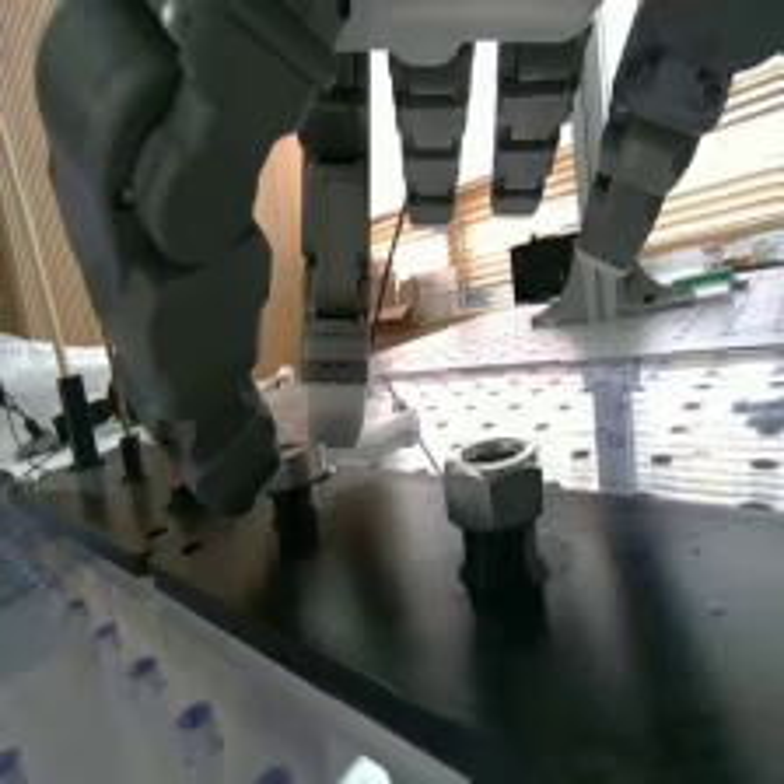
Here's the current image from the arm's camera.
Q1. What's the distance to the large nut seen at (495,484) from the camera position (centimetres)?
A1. 8.6 centimetres.

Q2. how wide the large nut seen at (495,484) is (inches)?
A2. 0.7 inches.

